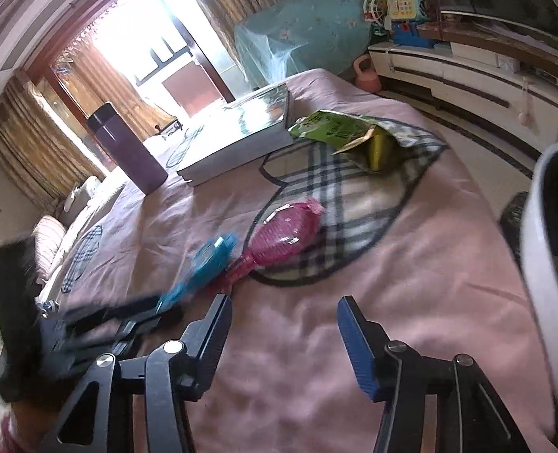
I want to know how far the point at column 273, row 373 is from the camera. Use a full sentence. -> The distance between the lens and the point at column 273, row 373 is 118 mm.
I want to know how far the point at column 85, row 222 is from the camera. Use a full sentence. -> The distance between the lens and the point at column 85, row 222 is 1304 mm.
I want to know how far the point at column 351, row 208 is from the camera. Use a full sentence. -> The distance between the lens and the point at column 351, row 208 is 167 mm.
